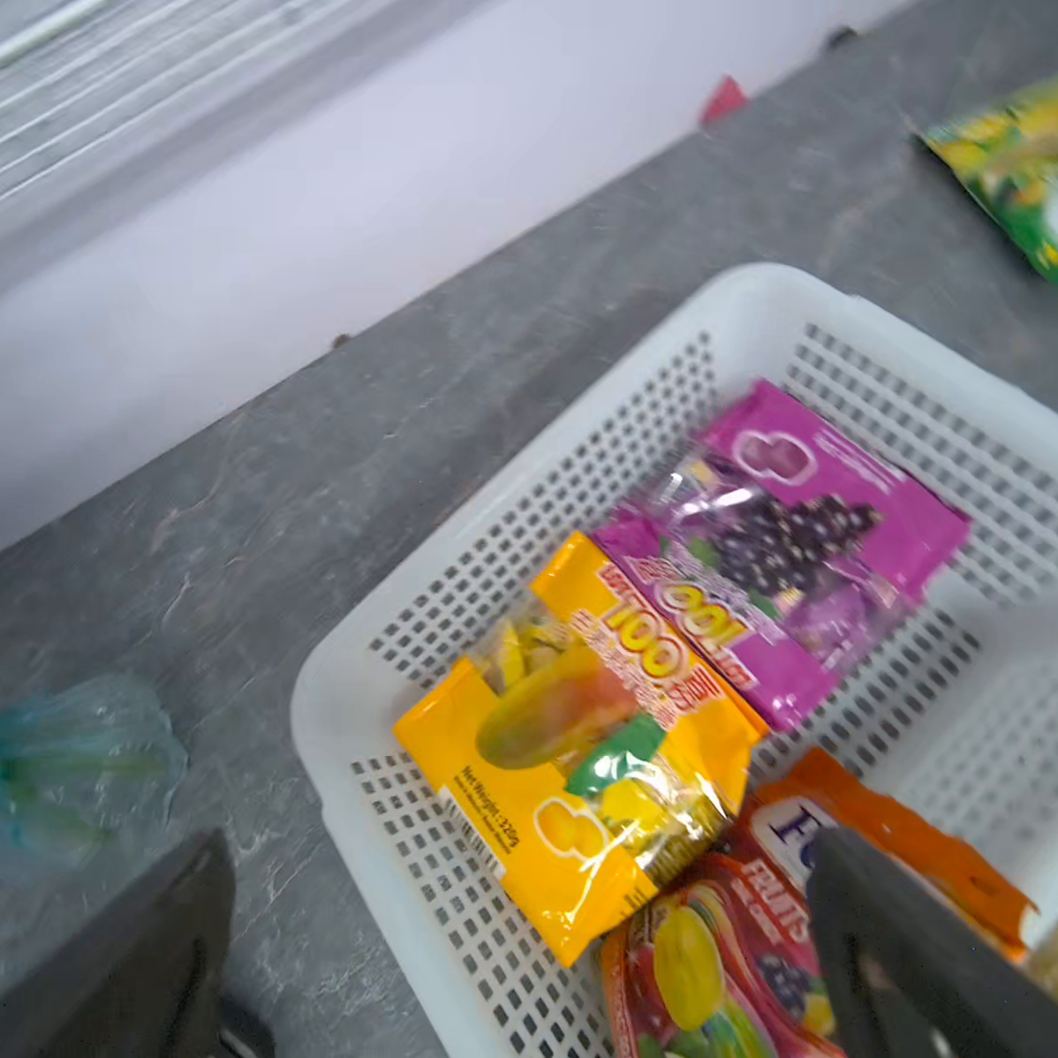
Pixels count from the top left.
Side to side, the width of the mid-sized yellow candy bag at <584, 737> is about 132 mm.
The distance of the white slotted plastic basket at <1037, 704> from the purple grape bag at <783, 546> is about 126 mm.
